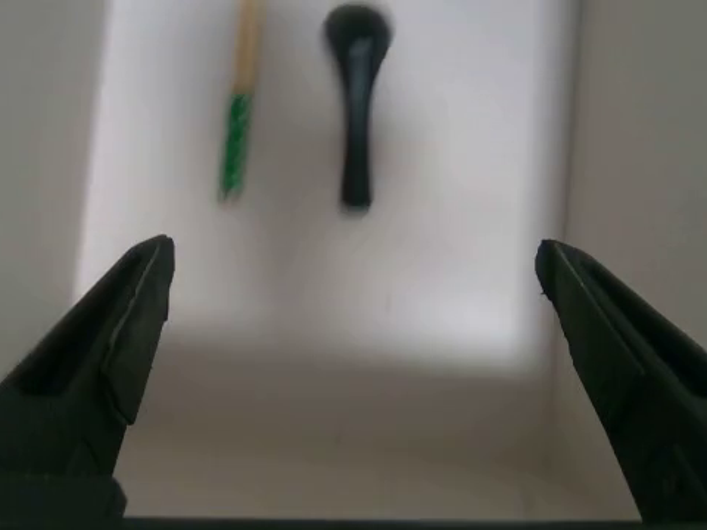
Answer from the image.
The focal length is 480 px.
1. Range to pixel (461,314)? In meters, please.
0.31
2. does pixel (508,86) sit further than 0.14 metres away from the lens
Yes.
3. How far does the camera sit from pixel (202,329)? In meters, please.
0.30
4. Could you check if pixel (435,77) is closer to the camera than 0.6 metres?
Yes.
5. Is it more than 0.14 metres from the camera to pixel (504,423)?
Yes.
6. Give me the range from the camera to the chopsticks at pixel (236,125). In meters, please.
0.29
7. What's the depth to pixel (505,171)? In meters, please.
0.30
